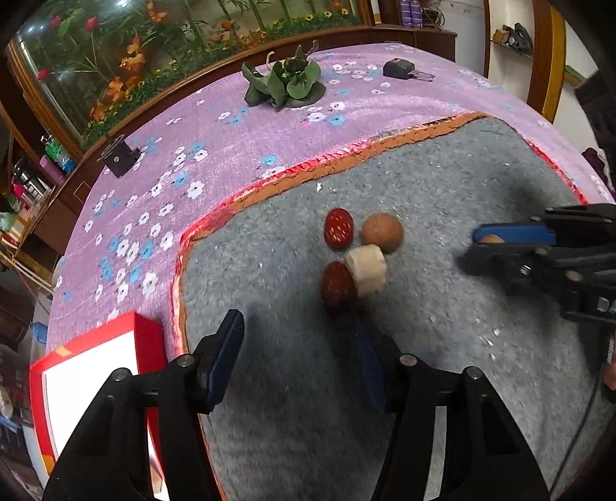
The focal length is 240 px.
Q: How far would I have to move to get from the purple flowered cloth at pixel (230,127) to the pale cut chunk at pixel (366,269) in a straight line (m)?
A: About 0.29 metres apart.
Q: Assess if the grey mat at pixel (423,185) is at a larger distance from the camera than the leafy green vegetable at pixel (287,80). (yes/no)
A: no
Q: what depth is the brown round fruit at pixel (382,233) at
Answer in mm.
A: Close to 126 millimetres.
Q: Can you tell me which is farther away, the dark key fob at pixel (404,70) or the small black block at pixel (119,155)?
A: Probably the small black block.
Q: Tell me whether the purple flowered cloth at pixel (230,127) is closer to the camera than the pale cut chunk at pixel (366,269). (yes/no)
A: no
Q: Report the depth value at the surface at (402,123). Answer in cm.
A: Estimated at 20 centimetres.
